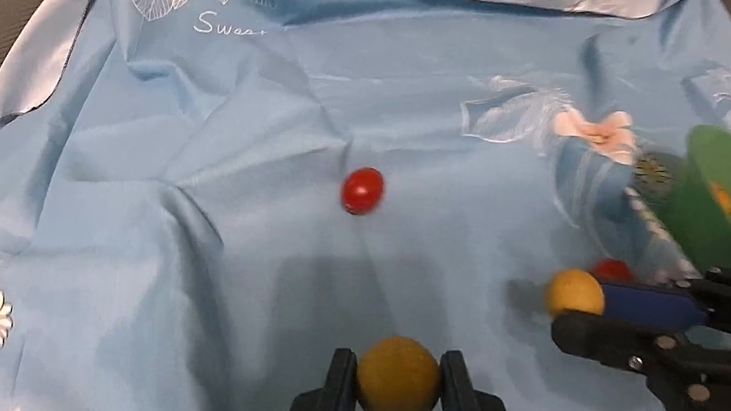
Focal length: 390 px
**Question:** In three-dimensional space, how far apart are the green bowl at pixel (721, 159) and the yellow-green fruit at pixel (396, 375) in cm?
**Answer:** Approx. 35.6cm

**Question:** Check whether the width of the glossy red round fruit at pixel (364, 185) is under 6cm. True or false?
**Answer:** True

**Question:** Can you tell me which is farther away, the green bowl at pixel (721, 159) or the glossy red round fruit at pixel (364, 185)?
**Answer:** The green bowl

